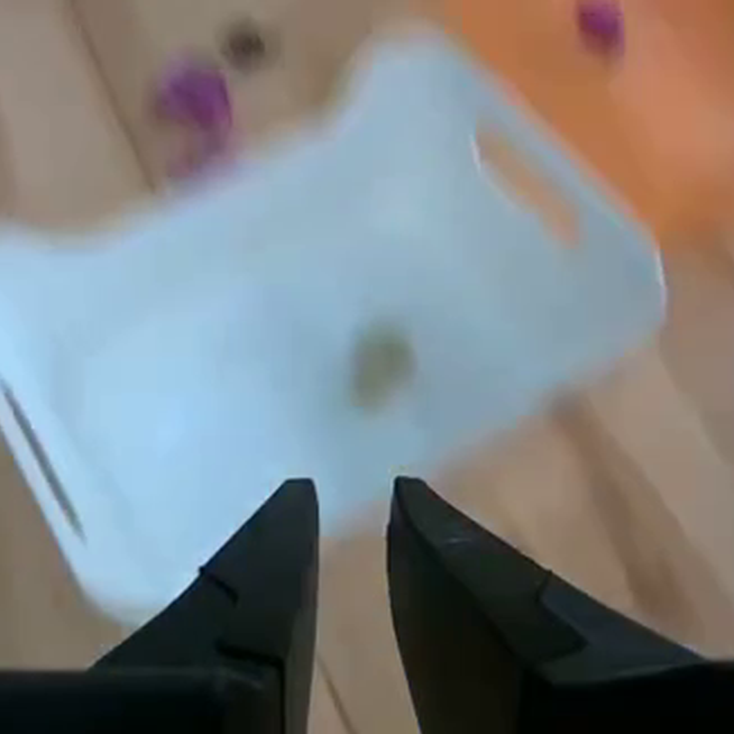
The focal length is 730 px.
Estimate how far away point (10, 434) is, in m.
0.206
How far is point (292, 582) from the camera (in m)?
0.073
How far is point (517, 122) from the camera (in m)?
0.248
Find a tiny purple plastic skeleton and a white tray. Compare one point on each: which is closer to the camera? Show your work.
Tiny purple plastic skeleton: at (194, 95), depth ≈ 35.0 cm
White tray: at (328, 319), depth ≈ 30.3 cm
Comparison: 30.3 < 35.0
Closer: white tray
